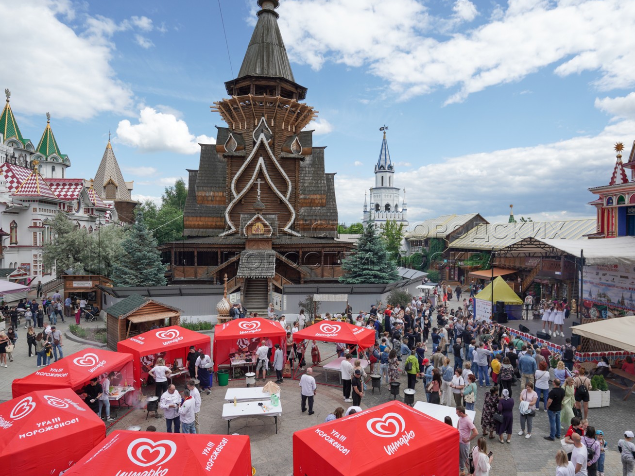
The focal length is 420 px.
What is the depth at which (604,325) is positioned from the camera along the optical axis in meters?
13.2

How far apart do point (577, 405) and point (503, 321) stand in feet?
44.1

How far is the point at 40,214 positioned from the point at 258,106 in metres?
23.1

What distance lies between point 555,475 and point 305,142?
3316cm

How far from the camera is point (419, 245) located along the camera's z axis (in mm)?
59457

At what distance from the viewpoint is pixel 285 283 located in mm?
25895

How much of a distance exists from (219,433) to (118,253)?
25.3 m

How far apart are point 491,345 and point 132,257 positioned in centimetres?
2238

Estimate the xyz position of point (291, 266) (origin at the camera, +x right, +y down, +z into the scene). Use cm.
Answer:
(-178, 199, 2883)

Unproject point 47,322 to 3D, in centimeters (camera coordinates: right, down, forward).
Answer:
(-1482, 464, 2343)

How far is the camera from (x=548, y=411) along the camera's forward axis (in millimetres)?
9524

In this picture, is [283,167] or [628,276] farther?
[283,167]

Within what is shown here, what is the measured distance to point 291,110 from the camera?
36.3 m

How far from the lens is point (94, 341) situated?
63.3ft

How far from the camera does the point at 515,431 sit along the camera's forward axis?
400 inches

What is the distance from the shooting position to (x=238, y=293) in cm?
2500

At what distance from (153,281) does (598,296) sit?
26.3 m

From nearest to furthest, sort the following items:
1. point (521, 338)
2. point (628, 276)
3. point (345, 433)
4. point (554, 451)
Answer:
point (345, 433)
point (554, 451)
point (521, 338)
point (628, 276)

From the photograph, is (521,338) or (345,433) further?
(521,338)

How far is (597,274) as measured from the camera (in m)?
22.6

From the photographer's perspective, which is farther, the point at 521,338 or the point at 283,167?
the point at 283,167

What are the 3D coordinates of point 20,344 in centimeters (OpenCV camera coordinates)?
(-1355, 487, 1948)

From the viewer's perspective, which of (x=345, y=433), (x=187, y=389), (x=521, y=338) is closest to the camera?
(x=345, y=433)
